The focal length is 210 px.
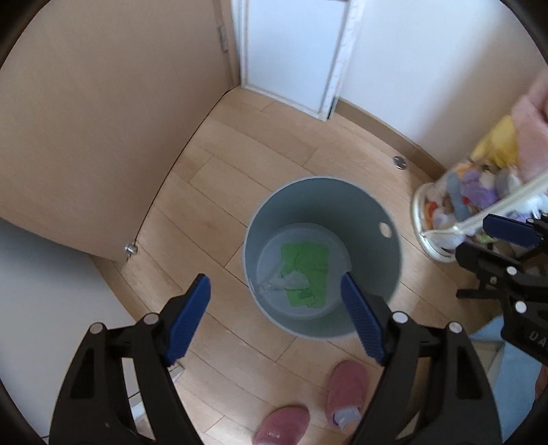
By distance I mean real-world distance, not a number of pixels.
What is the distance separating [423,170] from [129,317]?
1092mm

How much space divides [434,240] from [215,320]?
64.9 cm

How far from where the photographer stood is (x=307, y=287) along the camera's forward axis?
0.48 m

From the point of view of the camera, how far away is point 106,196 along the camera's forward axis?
38.2cm

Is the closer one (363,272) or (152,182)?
(363,272)

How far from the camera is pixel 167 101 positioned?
453mm

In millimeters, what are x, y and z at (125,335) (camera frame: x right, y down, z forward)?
(-62, 47, 61)

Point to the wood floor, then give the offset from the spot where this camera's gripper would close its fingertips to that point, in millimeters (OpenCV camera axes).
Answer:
(240,178), offset (-101, -163, 469)

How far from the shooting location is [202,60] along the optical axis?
0.49 meters

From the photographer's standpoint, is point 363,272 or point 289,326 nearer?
point 289,326

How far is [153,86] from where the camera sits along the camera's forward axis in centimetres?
37.4

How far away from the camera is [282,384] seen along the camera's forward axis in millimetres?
427

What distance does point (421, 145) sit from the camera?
0.56 meters

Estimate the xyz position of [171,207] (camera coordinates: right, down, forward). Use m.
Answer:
(-0.310, -0.043, 0.573)

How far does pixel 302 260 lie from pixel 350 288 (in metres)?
0.40

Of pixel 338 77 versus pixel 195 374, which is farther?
pixel 338 77

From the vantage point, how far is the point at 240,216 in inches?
22.22

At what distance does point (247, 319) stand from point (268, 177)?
1.301ft
